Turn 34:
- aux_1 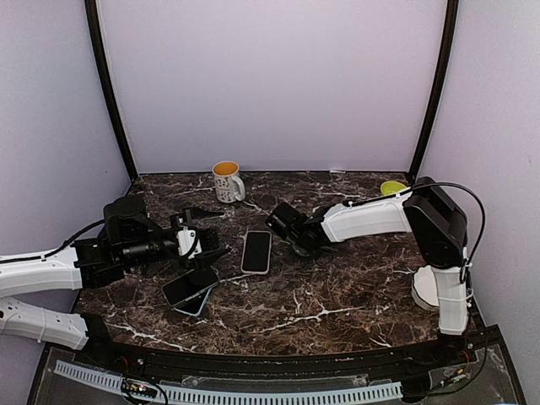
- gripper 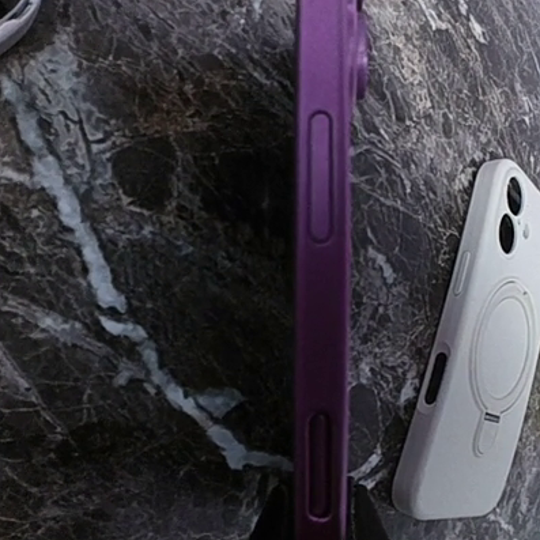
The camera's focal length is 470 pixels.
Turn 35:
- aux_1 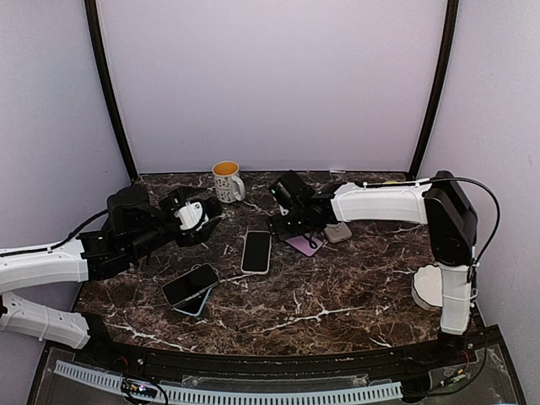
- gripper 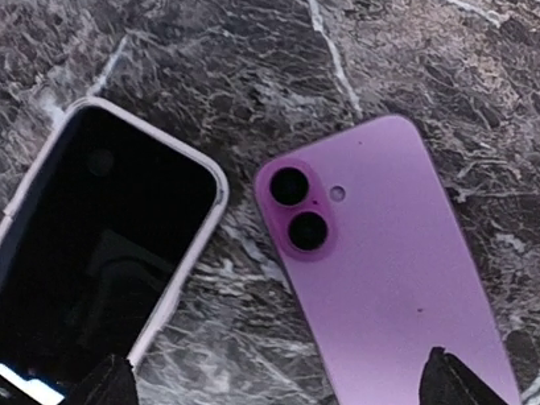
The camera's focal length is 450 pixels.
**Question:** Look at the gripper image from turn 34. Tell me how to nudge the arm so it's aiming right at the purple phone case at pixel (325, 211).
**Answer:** Right 1 mm, up 67 mm

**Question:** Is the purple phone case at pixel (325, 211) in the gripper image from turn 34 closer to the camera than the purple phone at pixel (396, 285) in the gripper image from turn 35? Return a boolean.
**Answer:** True

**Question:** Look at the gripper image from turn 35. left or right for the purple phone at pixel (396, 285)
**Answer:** Right

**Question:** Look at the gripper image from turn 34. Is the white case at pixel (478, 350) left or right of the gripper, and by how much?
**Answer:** Right 60 mm

